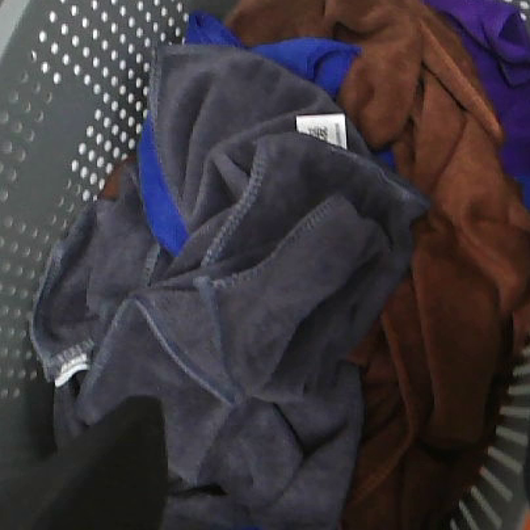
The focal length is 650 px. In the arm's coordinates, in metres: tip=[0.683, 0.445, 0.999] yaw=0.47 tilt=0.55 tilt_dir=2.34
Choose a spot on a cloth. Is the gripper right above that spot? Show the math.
Cloth: at (245, 324)
Going straight down, the gripper lands at: (405, 404)
Offset right in the image: about -0.065 m
Offset up in the image: about 0.033 m
Image right, in the arm's axes = (cos(yaw), sin(yaw)) = (cos(0.47), sin(0.47)) = (0.892, 0.453)
Image up, in the arm's axes = (-sin(yaw), cos(yaw)) = (-0.453, 0.892)
Move = offset right * image right + offset up * image up = -0.065 * (0.892, 0.453) + 0.033 * (-0.453, 0.892) = (-0.073, 0.000) m
Goal = tip + move = (0.683, 0.445) + (-0.073, 0.000) = (0.610, 0.445) m
Distance to move = sqrt((-0.073)^2 + 0.000^2) = 0.073 m
Lined up (within 0.02 m)? 0.073 >= 0.02, so no
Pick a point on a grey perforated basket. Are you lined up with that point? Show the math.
Grey perforated basket: at (47, 112)
Going straight down, the gripper lands at: (405, 404)
Offset right in the image: about -0.171 m
Offset up in the image: about 0.136 m
Image right, in the arm's axes = (cos(yaw), sin(yaw)) = (cos(0.47), sin(0.47)) = (0.892, 0.453)
Image up, in the arm's axes = (-sin(yaw), cos(yaw)) = (-0.453, 0.892)
Move = offset right * image right + offset up * image up = -0.171 * (0.892, 0.453) + 0.136 * (-0.453, 0.892) = (-0.214, 0.044) m
Goal = tip + move = (0.683, 0.445) + (-0.214, 0.044) = (0.469, 0.489) m
Distance to move = sqrt((-0.214)^2 + 0.044^2) = 0.218 m
Lined up (within 0.02 m)? 0.218 >= 0.02, so no
